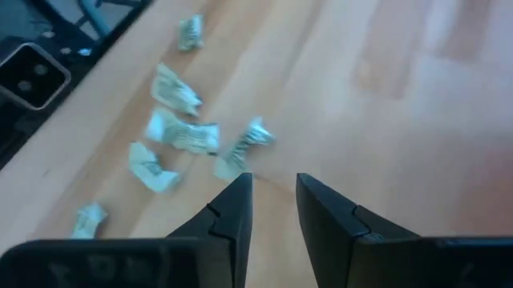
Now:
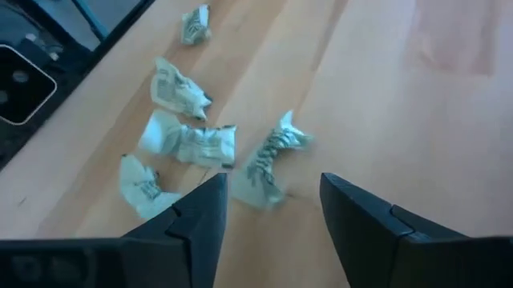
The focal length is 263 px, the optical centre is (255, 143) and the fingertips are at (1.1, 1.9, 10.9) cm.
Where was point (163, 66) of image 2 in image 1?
[164, 71]
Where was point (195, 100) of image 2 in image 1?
[188, 101]
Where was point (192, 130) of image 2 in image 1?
[186, 125]
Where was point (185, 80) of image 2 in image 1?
[182, 85]
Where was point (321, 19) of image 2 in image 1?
[293, 39]
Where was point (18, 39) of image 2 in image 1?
[35, 36]
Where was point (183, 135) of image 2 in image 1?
[179, 129]
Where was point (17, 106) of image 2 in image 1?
[37, 93]
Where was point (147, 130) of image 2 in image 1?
[151, 123]
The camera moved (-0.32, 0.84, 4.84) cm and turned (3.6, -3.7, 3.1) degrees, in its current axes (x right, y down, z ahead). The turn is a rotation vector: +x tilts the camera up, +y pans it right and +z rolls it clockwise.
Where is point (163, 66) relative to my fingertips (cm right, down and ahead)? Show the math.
Same point in image 1: (164, 71)
Lens distortion: small
With the camera's turn undone = (164, 71) rotated by (-3.6, 3.7, -3.1) degrees = (181, 94)
Disparity in y = 94 - 66 = 28 px
Pixels from centre = 94 - 143 = -49 px
Depth = (focal length · move down - pixels from centre · move ahead) / disparity = (263 · 0.84 - (-49) · 4.84) / 28 = (220.92 - (-237.16)) / 28 = 458.08 / 28 = 16.4 cm
Right of the camera = (x - centre x) · depth / focal length = (163 - 255) · 16.4 / 263 = -5.7 cm
Down from the camera = (y - centre y) · depth / focal length = (66 - 143) · 16.4 / 263 = -4.8 cm
Offset = (right, down, depth) - fingertips = (-5.7, -4.8, 16.4) - (1.1, 1.9, 10.9) = (-6.8, -6.7, 5.5) cm
Between the fingers? no
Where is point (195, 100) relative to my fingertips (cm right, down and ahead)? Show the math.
Same point in image 1: (188, 101)
Lens distortion: small
With the camera's turn undone = (188, 101) rotated by (-3.6, 3.7, -3.1) degrees = (205, 121)
Disparity in y = 121 - 100 = 21 px
Pixels from centre = 121 - 143 = -22 px
Depth = (focal length · move down - pixels from centre · move ahead) / disparity = (263 · 0.84 - (-22) · 4.84) / 21 = (220.92 - (-106.48)) / 21 = 327.4 / 21 = 15.6 cm
Right of the camera = (x - centre x) · depth / focal length = (195 - 255) · 15.6 / 263 = -3.6 cm
Down from the camera = (y - centre y) · depth / focal length = (100 - 143) · 15.6 / 263 = -2.6 cm
Offset = (right, down, depth) - fingertips = (-3.6, -2.6, 15.6) - (1.1, 1.9, 10.9) = (-4.7, -4.5, 4.7) cm
Between the fingers? no
